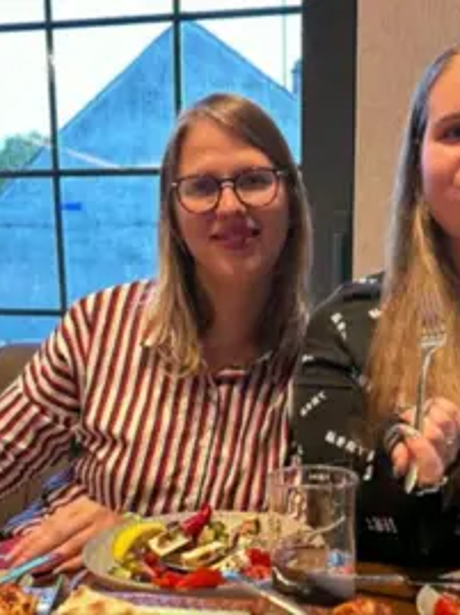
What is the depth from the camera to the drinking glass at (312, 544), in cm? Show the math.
Opposite edges: (313, 464), (308, 603)
Actual span parallel to the image plane ≈ 15.0 cm
Span in the image = √((313 − 308)² + (603 − 464)²) = 139 px
Focal length ≈ 860 px
Distance from the camera = focal length × actual span ÷ span in the image = 860 × 15.0 ÷ 139 = 92.8 cm
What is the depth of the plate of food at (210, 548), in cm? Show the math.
Opposite edges: (82, 556), (266, 540)
Actual span parallel to the image plane ≈ 22.9 cm
Span in the image = √((266 − 82)² + (556 − 540)²) = 185 px
Distance from the camera = focal length × actual span ÷ span in the image = 860 × 22.9 ÷ 185 = 106.5 cm
